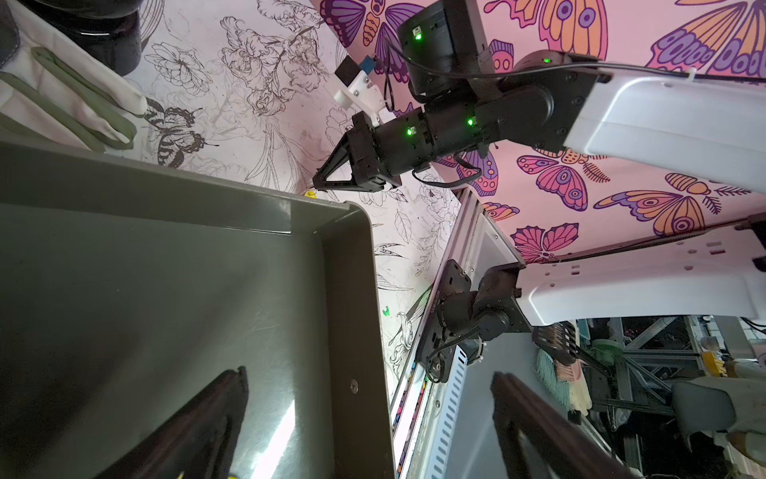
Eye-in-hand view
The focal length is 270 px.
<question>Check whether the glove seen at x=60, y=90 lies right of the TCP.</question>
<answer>no</answer>
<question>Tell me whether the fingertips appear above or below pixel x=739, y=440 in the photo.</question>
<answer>The fingertips appear above pixel x=739, y=440 in the photo.</answer>
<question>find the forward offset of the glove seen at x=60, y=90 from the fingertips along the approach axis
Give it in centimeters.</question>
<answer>About 18.9 cm along the axis.</answer>
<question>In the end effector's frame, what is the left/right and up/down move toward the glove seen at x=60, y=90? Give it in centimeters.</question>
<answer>The gripper should go 26.1 cm to the left and 8.8 cm up.</answer>
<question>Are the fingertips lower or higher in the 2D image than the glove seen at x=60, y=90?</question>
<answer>The fingertips are lower in the 2D image.</answer>
